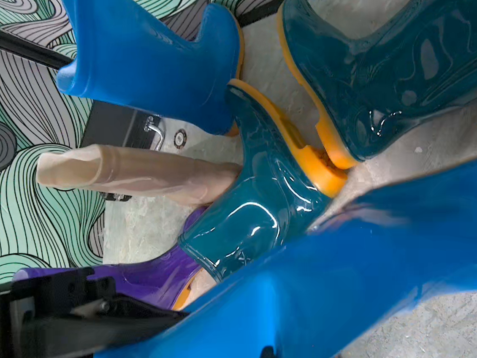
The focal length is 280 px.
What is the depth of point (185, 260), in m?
0.518
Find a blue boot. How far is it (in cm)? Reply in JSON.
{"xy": [136, 66], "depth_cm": 35.7}
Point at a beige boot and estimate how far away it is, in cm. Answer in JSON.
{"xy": [125, 170], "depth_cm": 30.1}
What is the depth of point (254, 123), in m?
0.411
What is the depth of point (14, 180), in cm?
68.1
